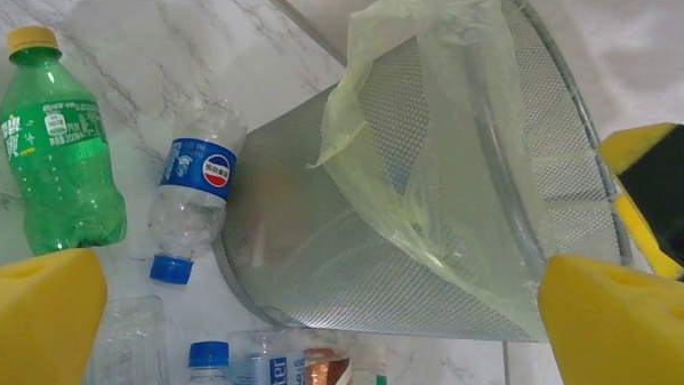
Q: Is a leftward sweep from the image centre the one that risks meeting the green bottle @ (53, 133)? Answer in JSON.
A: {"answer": "yes"}
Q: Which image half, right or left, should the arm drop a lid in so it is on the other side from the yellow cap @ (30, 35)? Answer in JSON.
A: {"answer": "right"}
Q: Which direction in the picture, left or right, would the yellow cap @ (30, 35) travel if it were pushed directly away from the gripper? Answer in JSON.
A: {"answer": "left"}
